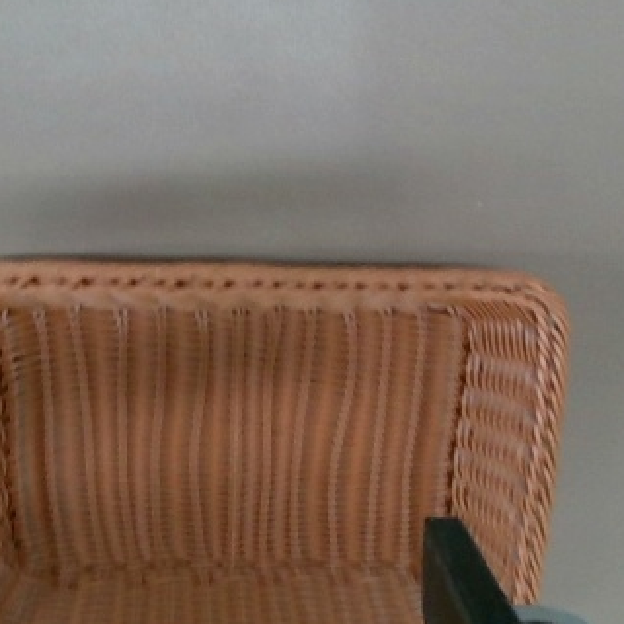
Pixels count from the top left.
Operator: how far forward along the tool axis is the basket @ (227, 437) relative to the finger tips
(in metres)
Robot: 0.281 metres
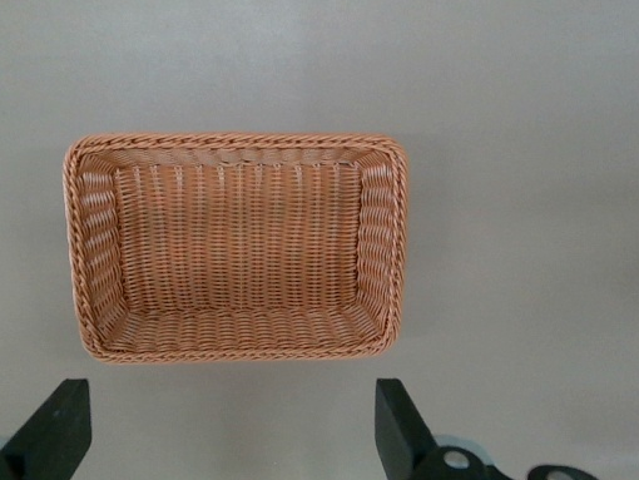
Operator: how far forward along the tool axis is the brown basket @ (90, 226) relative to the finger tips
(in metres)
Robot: 0.338 metres
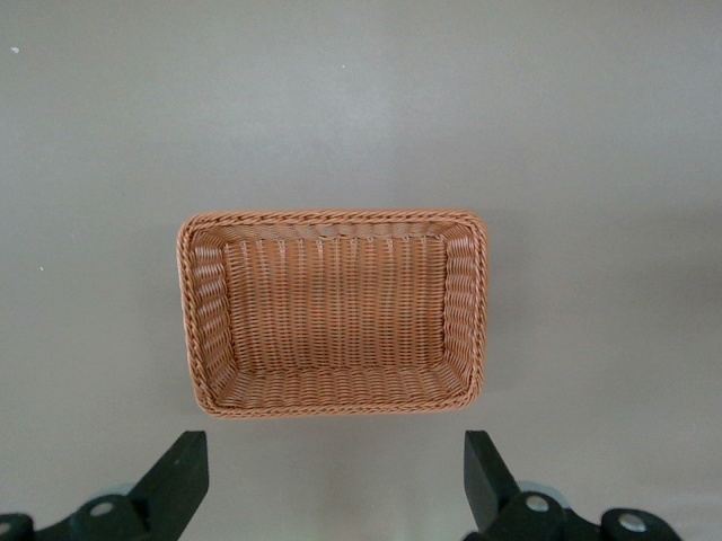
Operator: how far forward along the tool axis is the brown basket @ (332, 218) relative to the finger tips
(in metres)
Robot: 0.322 metres
